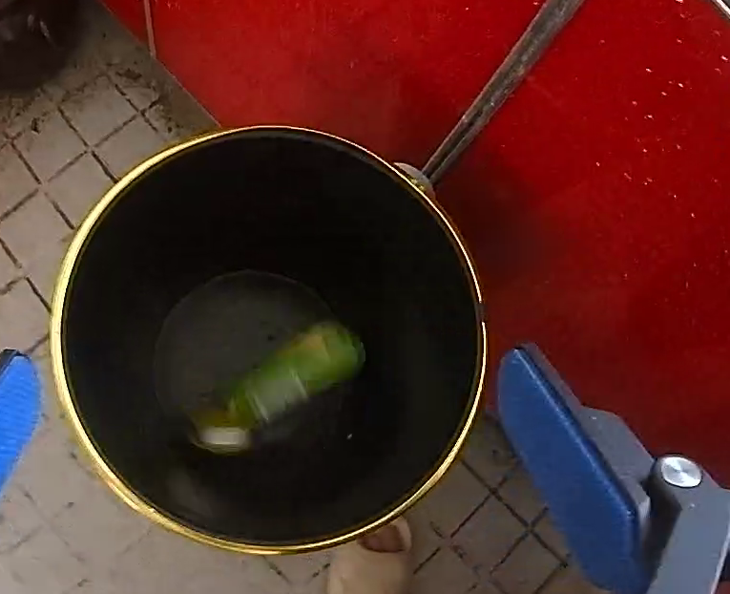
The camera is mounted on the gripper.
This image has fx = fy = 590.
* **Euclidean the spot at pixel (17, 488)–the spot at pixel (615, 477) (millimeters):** 796
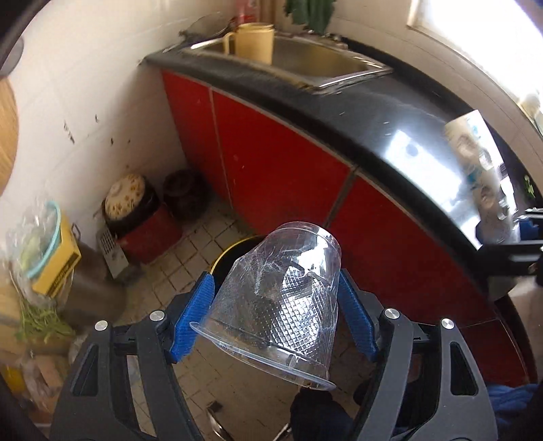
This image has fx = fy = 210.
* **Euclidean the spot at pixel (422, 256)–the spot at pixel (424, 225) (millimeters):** 90
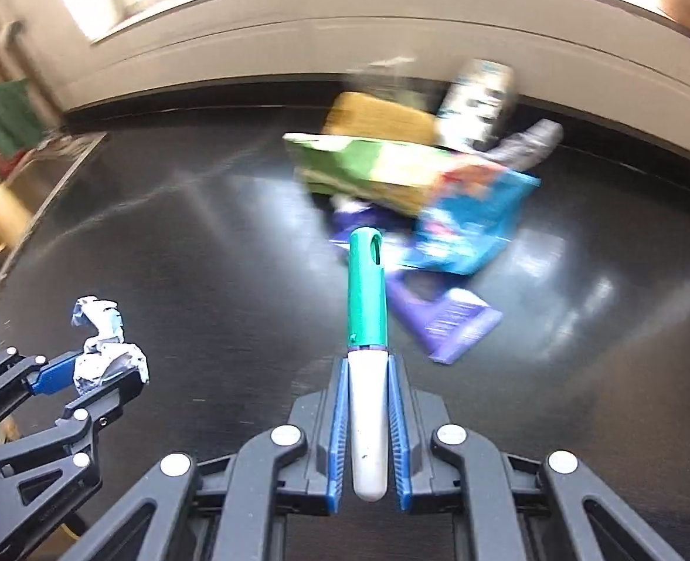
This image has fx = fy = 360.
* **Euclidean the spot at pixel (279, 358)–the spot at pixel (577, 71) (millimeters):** 356
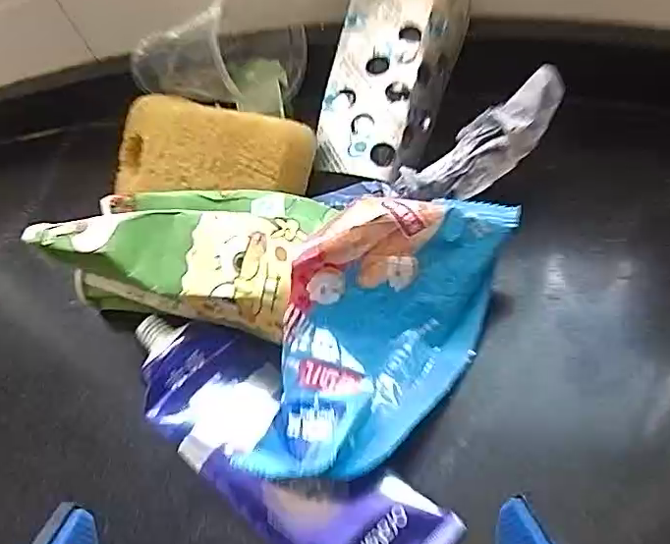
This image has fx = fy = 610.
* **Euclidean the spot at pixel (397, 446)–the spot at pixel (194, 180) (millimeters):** 139
